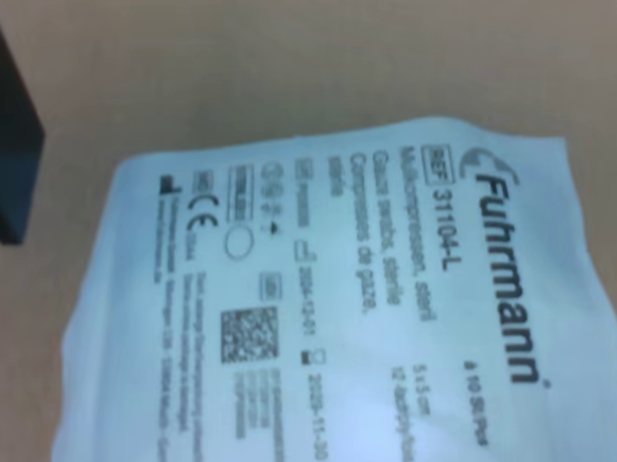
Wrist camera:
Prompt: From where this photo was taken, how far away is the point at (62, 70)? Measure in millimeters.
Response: 190

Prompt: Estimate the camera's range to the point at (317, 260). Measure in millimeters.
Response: 128

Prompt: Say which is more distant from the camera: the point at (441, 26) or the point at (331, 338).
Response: point at (441, 26)

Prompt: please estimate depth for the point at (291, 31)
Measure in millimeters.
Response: 197

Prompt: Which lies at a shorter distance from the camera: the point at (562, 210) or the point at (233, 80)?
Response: point at (562, 210)

